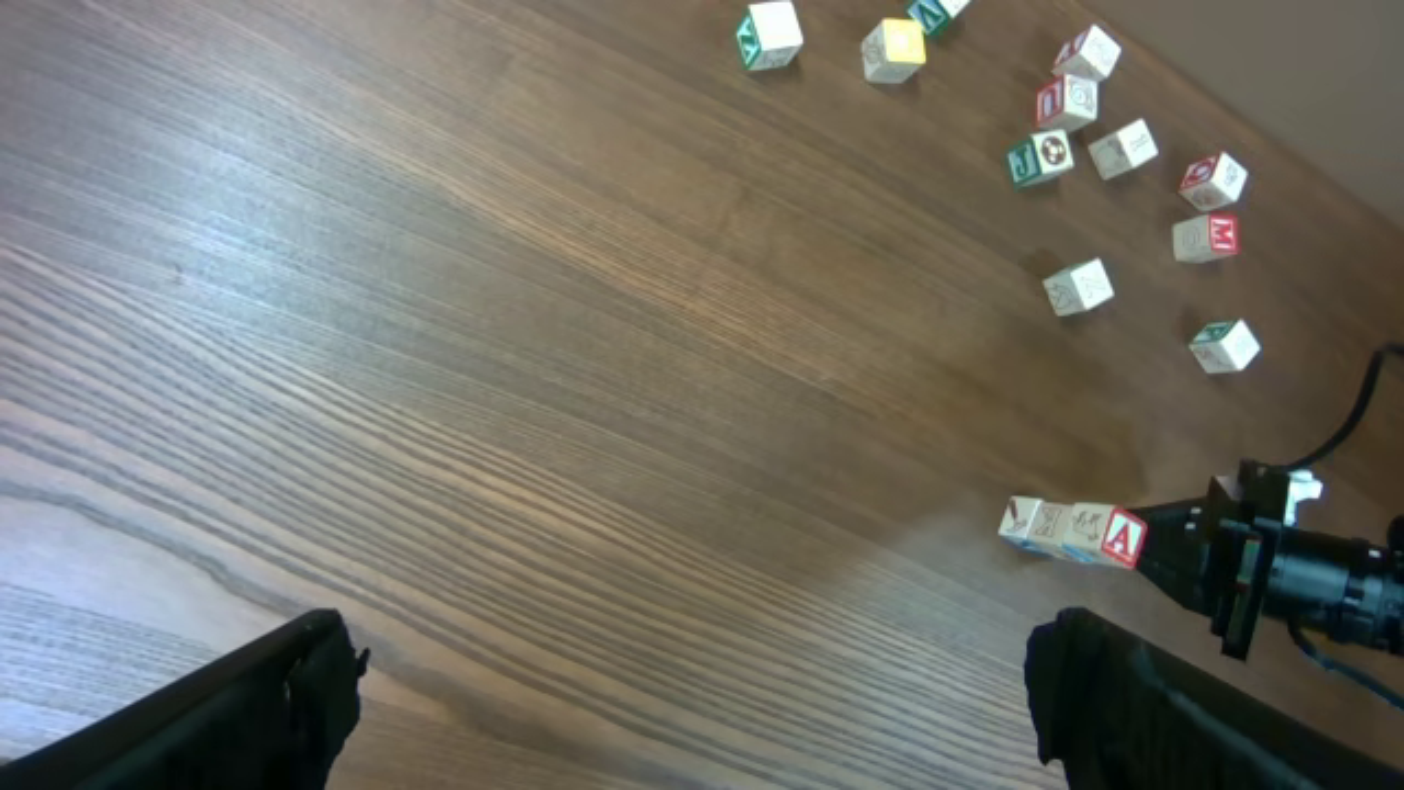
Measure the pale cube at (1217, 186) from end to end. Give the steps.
Physical size ≈ 4.1 cm
Opposite edges: (1194, 163), (1231, 200)
Size in pixels = √((1231 − 1194)² + (200 − 163)²) = 52 px
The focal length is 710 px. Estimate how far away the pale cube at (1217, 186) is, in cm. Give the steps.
Depth = focal length × physical size ÷ size in pixels = 710 × 4.1 ÷ 52 = 56.0 cm
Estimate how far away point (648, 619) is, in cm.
43.1
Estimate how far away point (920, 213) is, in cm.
50.9
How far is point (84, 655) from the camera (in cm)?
35.2
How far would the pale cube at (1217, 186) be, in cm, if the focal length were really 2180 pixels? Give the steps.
Depth = focal length × physical size ÷ size in pixels = 2180 × 4.1 ÷ 52 = 171.9 cm
